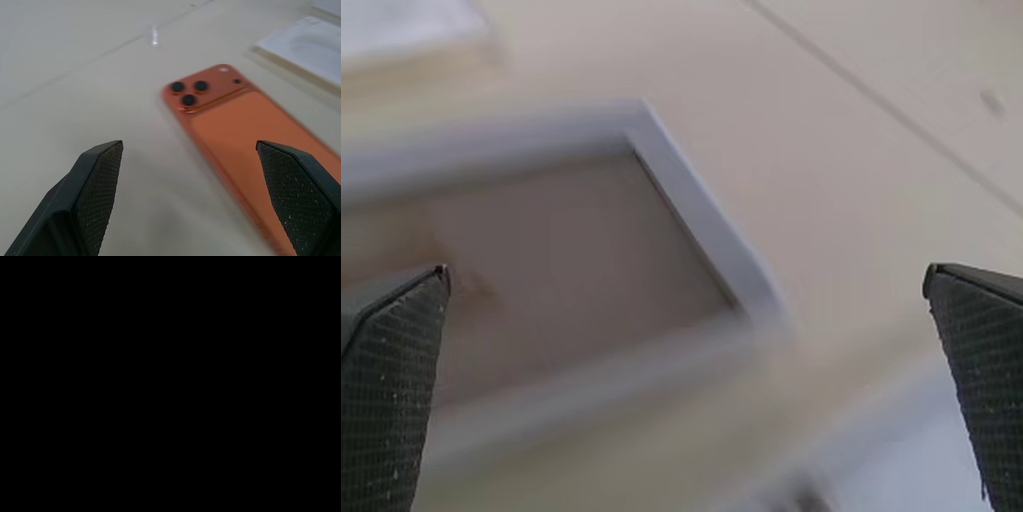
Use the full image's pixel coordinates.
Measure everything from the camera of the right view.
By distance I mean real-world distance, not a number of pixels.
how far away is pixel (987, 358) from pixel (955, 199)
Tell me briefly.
Roughly 206mm in a straight line.
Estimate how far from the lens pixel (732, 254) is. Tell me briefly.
Close to 227mm.
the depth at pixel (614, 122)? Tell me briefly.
Roughly 251mm from the viewpoint.
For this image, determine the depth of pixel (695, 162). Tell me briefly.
About 249mm from the camera.
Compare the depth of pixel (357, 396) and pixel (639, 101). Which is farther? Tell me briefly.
Pixel (639, 101), I'd say.
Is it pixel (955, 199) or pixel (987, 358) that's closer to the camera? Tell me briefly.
Pixel (987, 358) is closer to the camera.
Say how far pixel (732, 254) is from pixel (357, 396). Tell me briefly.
Roughly 166mm in a straight line.
